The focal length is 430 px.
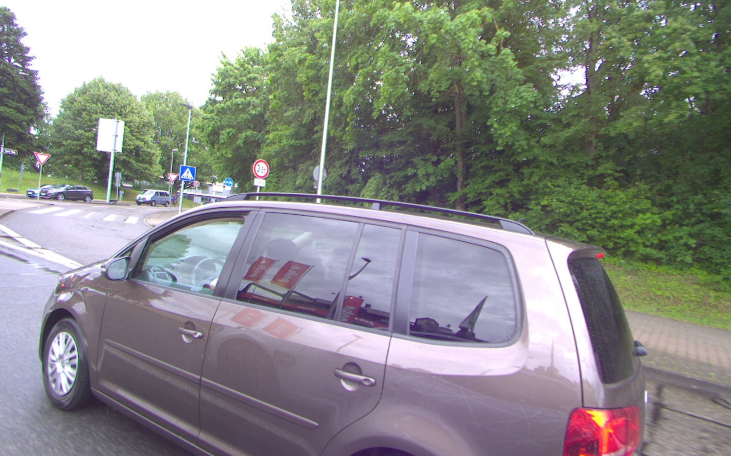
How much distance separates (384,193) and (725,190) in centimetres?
1326

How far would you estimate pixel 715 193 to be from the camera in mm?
11720

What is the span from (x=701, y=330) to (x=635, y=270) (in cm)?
442

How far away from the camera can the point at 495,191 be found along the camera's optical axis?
1690 centimetres

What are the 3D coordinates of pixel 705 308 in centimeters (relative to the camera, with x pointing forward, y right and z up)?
(1161, 934, -213)

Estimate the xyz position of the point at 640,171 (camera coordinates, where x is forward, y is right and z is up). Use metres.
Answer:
(14.12, 9.13, 1.81)

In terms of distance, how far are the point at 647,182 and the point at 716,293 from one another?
14.8ft

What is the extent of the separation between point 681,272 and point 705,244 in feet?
3.46

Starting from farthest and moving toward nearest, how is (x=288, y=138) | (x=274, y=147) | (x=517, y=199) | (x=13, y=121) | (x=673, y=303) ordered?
(x=13, y=121)
(x=274, y=147)
(x=288, y=138)
(x=517, y=199)
(x=673, y=303)

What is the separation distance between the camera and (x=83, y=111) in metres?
53.3

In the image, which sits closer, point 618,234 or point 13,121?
point 618,234

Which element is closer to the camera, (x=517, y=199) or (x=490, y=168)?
(x=517, y=199)

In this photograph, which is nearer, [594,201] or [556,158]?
[594,201]

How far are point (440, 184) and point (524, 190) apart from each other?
357 cm

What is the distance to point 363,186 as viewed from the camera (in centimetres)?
2273

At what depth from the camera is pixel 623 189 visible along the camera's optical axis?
14222mm

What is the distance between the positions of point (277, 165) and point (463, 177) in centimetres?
1572

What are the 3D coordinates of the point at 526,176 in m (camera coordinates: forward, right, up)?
(16.60, 6.24, 1.90)

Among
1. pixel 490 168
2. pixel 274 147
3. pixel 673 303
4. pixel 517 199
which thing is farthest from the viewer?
pixel 274 147

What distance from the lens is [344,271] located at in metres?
3.11

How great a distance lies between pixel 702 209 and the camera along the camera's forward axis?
12991 millimetres

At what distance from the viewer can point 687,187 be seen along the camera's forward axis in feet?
41.7

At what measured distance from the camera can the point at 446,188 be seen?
68.7 feet
